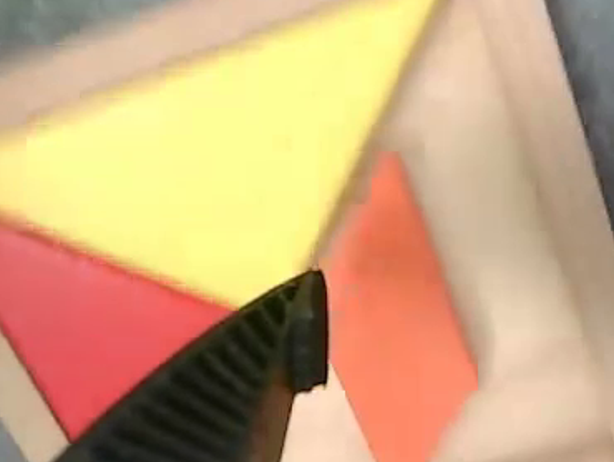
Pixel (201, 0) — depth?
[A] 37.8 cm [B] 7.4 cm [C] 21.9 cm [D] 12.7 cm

[D] 12.7 cm

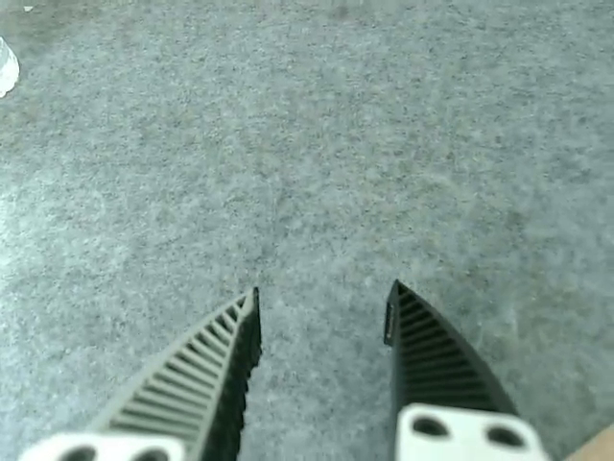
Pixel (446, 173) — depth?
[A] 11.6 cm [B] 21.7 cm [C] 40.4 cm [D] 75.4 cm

[B] 21.7 cm

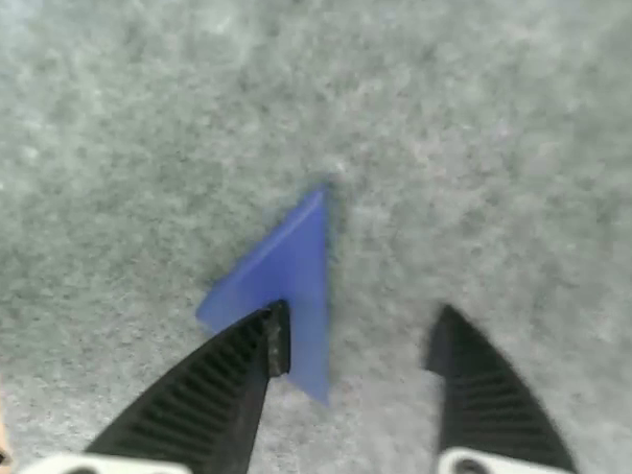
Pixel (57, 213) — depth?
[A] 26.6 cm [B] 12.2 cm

[B] 12.2 cm

